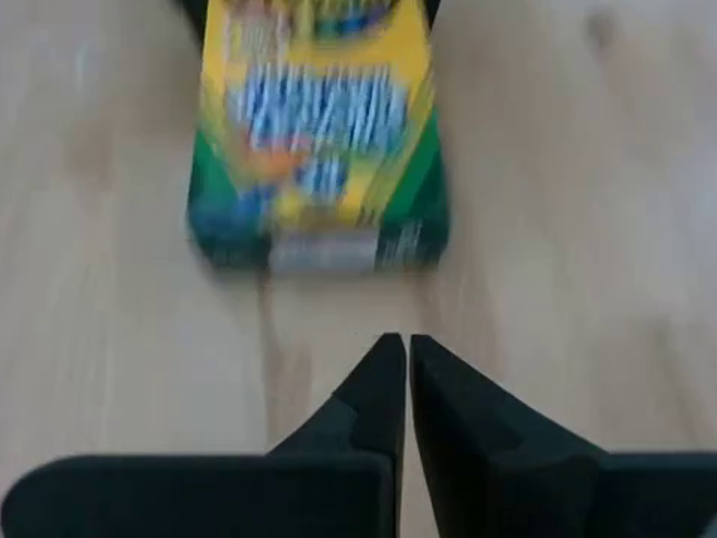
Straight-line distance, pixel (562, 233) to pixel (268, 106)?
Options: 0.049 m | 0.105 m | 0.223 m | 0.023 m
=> 0.105 m
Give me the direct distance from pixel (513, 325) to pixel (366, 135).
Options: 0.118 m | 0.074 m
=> 0.074 m
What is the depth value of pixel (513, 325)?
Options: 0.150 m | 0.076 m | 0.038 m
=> 0.150 m
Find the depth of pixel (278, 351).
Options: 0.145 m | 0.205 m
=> 0.145 m
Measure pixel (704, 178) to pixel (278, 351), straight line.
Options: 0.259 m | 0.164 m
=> 0.164 m
